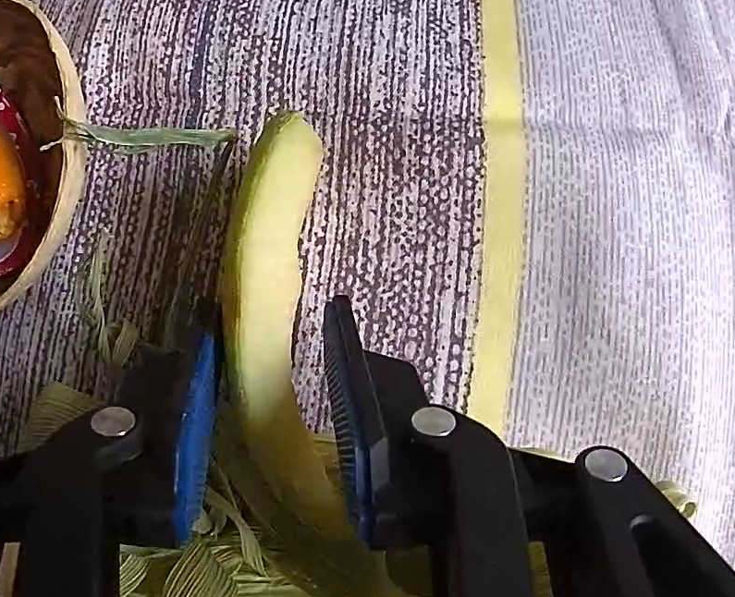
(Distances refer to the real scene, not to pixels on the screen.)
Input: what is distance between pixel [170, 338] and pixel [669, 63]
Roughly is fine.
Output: 17 cm
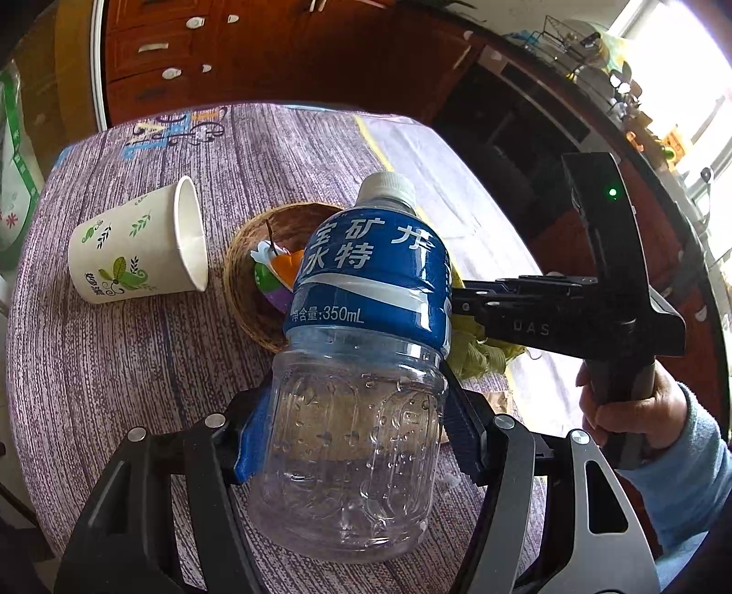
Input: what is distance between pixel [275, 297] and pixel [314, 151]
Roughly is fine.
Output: 20 cm
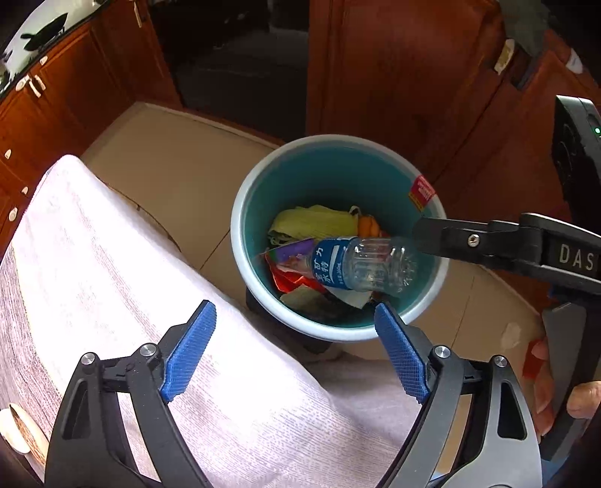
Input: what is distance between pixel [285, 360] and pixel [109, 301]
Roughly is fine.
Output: 14 cm
